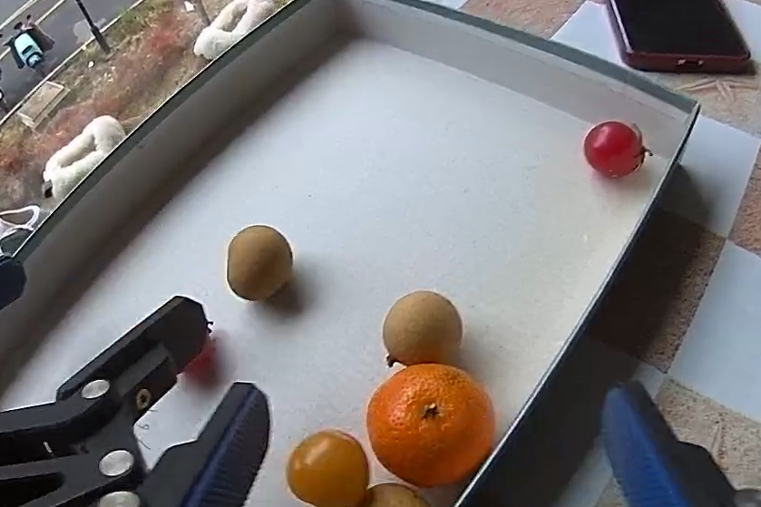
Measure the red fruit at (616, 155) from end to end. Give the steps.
True size ≈ 2.3 cm
Edge pixels: (602, 121), (625, 176)
Size in the image = √((625 − 602)² + (176 − 121)²) = 60 px
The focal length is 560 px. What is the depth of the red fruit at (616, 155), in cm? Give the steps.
Depth = focal length × true size / size in the image = 560 × 2.3 / 60 = 21.5 cm
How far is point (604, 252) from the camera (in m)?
0.203
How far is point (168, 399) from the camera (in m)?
0.186
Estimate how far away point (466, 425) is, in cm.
14.6
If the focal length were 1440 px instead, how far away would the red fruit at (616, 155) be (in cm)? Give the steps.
Depth = focal length × true size / size in the image = 1440 × 2.3 / 60 = 55.2 cm
